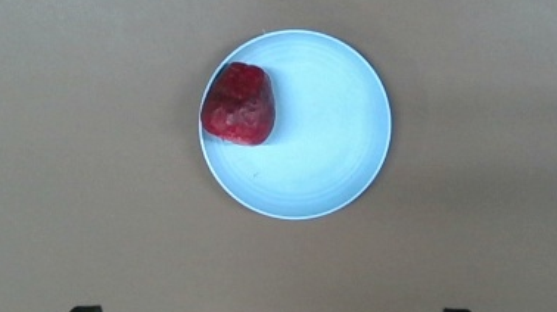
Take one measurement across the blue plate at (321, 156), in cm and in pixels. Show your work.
Actual span ≈ 20.0 cm
Opposite edges: (295, 30), (295, 218)
Span in the image = 218 - 30 = 188 px
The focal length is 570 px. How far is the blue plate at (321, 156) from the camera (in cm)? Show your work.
Depth = focal length × actual span / span in the image = 570 × 20.0 / 188 = 60.6 cm
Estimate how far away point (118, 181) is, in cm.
62.3
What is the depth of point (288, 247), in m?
0.640
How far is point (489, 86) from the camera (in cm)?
62.0
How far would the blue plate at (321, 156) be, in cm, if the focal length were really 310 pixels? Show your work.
Depth = focal length × actual span / span in the image = 310 × 20.0 / 188 = 33.0 cm
